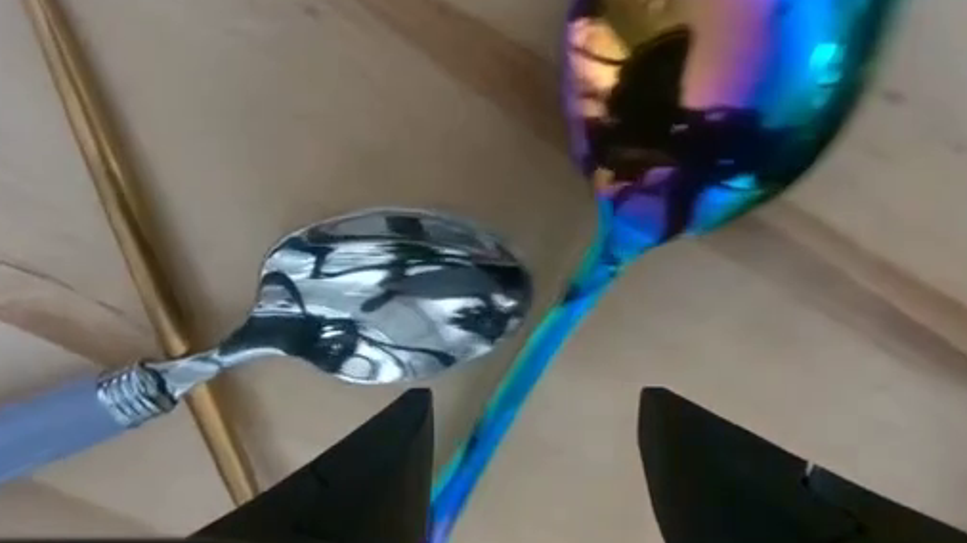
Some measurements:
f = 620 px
**Check the wrist cam and decide if the hand goes up or down to aim at the gold handle located at [130, 243].**
up

**Along the gripper's own up/down axis, how far is the rainbow spoon located at [721, 71] from the gripper's pointing line?**
2.2in up

**Left or right: where is the gold handle located at [130, 243] relative to the jaws?**
left

**Does the lavender handle located at [14, 444] appear on the right-hand side relative to the gripper? Write 1 for yes and 0 for no.**
0

**Before grasping the rainbow spoon located at [721, 71], does the gripper need to go left? Write 1 for yes and 0 for no.**
0

**How much does the wrist need to advance for the fingertips to be even with the lavender handle located at [14, 444]?**
0.5in

